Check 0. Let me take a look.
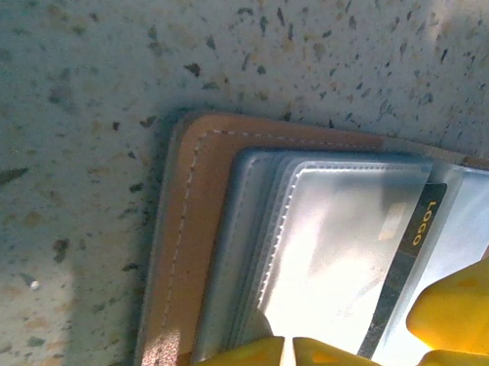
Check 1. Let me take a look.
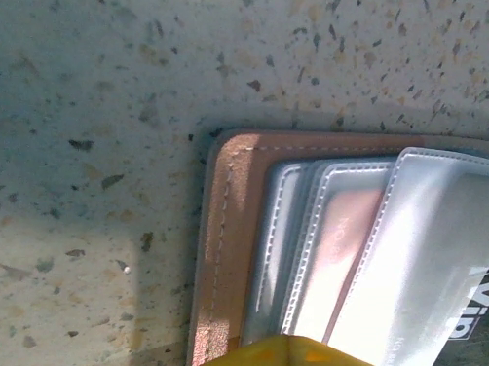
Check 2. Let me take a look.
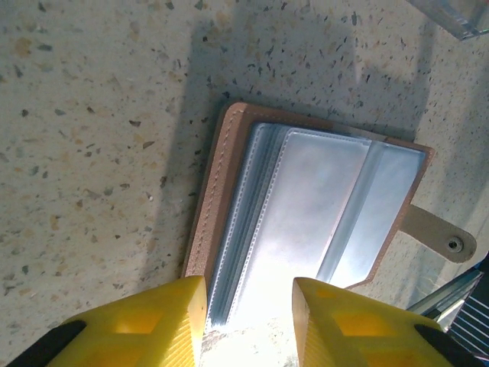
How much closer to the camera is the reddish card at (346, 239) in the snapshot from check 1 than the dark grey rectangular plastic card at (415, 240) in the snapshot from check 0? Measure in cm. 3 cm
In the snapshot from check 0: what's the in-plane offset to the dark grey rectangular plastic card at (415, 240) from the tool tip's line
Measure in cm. right: 4 cm, then up: 1 cm
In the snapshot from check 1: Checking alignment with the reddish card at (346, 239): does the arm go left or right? right
